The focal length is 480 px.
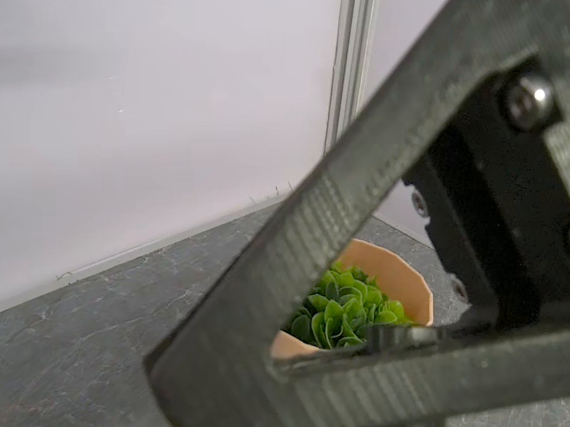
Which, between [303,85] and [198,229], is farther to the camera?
[303,85]

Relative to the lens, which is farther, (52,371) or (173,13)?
(173,13)

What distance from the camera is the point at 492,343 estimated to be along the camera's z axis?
6.3 centimetres

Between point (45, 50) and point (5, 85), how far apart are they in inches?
1.71

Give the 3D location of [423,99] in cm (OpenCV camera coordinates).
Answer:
(1.9, -1.4, 6.6)

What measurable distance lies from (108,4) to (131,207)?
183mm

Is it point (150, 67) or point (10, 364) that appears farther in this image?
point (150, 67)

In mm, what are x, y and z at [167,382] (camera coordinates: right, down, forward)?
(-15, 21, 67)

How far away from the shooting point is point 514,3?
0.210ft

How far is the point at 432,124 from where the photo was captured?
6.6 cm

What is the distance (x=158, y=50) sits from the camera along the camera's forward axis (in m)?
0.561

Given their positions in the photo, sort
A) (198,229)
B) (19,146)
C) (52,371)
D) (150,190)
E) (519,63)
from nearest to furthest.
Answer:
(519,63) → (52,371) → (19,146) → (150,190) → (198,229)

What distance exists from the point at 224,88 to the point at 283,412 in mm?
592

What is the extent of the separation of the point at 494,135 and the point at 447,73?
1.4cm

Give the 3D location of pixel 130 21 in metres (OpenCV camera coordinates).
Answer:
(-0.136, -0.164, 0.532)

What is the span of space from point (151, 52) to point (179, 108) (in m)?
0.060

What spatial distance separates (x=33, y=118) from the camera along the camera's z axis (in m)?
0.497

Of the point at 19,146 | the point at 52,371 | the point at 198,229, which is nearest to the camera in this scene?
the point at 52,371

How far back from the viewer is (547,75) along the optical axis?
0.063 m

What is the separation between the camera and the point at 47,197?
1.705 ft

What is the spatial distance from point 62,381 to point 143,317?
0.295 feet

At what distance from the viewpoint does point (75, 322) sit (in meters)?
0.484

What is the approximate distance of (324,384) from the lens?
65 mm
